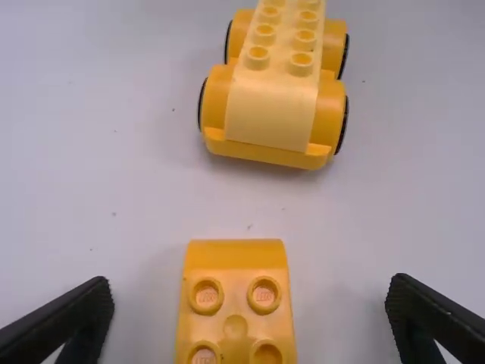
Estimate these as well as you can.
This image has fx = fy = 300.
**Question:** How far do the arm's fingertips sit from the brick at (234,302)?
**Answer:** approx 1.2 centimetres

